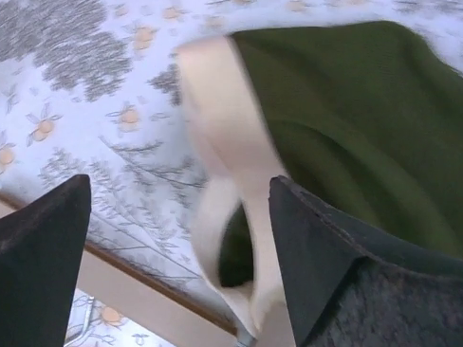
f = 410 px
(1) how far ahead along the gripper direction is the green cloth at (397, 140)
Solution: 3.2 inches
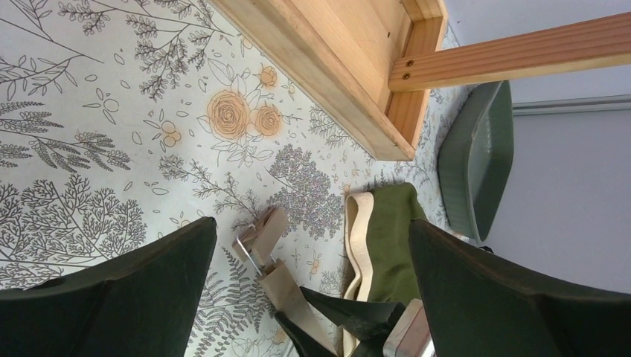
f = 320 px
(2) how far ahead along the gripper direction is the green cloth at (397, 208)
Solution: 7.6 inches
